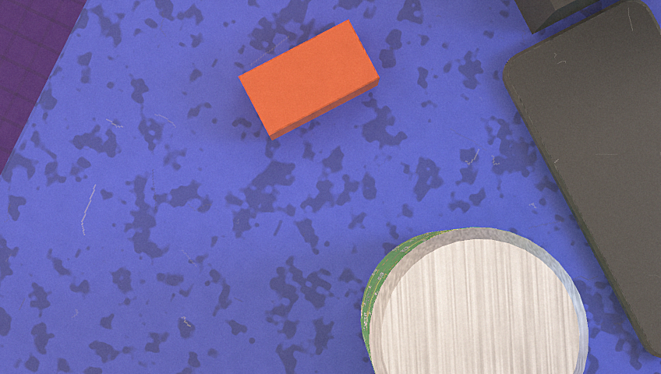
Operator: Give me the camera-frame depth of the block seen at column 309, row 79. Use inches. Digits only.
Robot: 17.8
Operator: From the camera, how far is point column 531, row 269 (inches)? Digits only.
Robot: 14.2
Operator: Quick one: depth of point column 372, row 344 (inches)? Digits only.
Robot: 14.3
